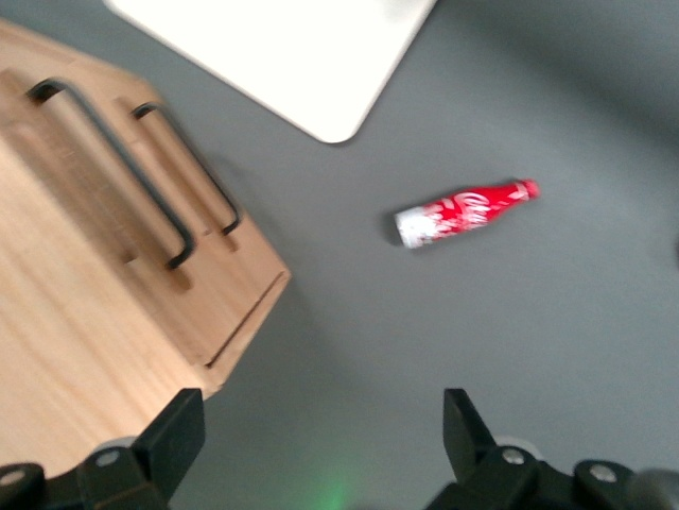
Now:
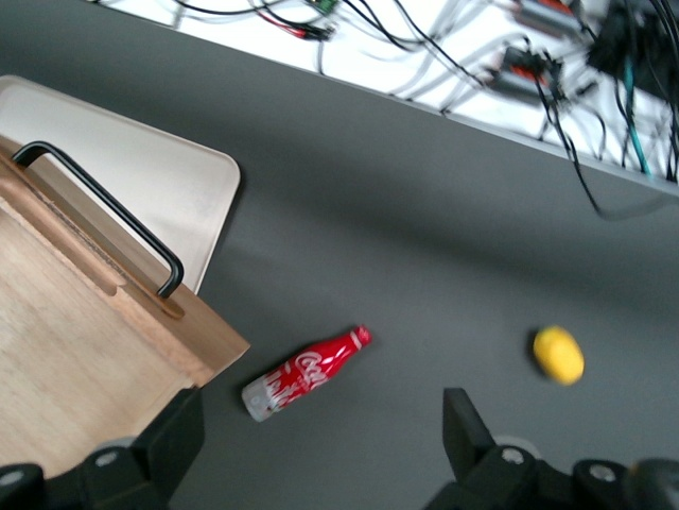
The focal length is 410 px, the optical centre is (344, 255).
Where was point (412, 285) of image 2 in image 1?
[591, 150]
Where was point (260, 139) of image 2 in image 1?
out of view
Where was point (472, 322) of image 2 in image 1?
[639, 203]
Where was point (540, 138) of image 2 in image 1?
out of view
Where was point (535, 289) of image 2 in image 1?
out of view
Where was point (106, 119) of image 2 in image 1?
out of view
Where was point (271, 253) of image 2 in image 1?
[454, 81]
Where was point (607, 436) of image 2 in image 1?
out of view
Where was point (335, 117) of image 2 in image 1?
out of view
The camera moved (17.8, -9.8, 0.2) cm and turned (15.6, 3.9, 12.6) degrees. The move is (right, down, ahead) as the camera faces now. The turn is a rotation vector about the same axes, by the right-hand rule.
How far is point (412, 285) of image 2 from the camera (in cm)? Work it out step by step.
In image 1: (591, 150)
Lens distortion: small
Corrected for the turn = (591, 150) rotated by (-15.6, -3.9, -12.6) degrees = (530, 221)
Shift in x = 530 - 412 = 118 px
Pixels from centre = 530 - 344 = 186 px
Depth = (focal length × move right - pixels from centre × move ahead) / shift = (410 × 17.8 - 186 × 0.2) / 118 = (7298 - 37.2) / 118 = 7260.8 / 118 = 61.5 cm
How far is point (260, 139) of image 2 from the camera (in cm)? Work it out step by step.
In image 1: out of view, so can't triangulate
Depth by eye ≈ 59.9 cm
